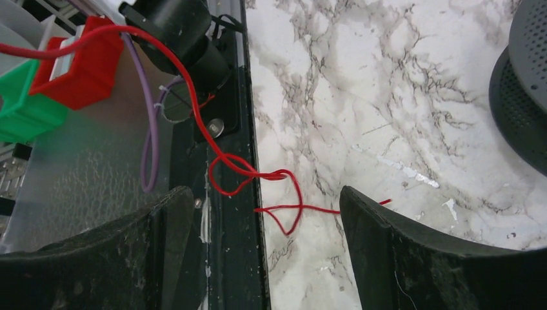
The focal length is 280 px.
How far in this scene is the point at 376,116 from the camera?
0.965ft

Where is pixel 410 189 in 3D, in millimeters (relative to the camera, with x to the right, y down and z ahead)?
(123, 30, 253)

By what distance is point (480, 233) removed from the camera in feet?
0.720

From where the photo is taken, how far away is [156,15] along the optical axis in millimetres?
284

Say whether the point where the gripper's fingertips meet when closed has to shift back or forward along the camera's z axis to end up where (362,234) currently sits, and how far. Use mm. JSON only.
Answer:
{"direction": "back", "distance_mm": 40}

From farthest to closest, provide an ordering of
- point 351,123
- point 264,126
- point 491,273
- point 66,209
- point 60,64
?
point 60,64
point 66,209
point 264,126
point 351,123
point 491,273

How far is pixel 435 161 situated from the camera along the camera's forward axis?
0.831 ft

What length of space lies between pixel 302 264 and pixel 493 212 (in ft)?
0.545

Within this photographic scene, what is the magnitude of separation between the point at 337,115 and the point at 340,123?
0.038 ft

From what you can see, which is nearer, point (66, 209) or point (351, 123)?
point (351, 123)

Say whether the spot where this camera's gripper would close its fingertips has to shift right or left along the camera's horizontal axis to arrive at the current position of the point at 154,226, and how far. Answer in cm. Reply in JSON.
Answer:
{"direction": "left", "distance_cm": 3.9}

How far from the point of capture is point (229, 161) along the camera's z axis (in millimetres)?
349

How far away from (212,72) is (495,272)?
37.1 centimetres

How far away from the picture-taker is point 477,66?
27.0cm

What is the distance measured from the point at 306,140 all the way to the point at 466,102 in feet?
0.523

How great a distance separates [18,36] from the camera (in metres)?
0.520

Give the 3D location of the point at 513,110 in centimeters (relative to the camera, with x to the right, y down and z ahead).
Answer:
(20.6, -4.0, 23.9)

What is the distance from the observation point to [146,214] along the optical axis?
0.102m

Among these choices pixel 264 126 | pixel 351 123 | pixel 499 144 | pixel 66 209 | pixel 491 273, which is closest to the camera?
pixel 491 273

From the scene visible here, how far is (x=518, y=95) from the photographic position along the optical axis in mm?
242

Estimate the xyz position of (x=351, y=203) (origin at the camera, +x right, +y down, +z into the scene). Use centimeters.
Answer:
(3.4, 2.1, 12.3)

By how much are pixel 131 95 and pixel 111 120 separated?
0.058m

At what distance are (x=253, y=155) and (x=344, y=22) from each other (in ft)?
0.687

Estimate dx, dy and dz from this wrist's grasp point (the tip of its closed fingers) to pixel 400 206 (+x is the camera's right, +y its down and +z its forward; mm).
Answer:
(118, 26, 102)

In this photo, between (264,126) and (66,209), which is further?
(66,209)

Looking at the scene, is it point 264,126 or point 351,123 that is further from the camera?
point 264,126

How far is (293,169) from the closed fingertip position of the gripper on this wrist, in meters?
0.164
